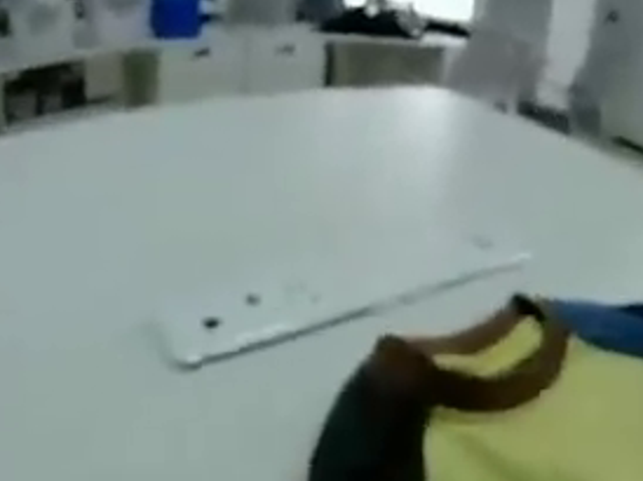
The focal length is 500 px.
> How far does the camera sit from the shirt at x=620, y=479 (metres)? A rough figure will do.
0.18 m
> How far does the camera sit from the flat white strip at x=327, y=296 (metres)? A rough figure will do.
0.31 m
> How far does the camera sit from the spot at x=292, y=198 (metres)? A rough figure will do.
0.45 m
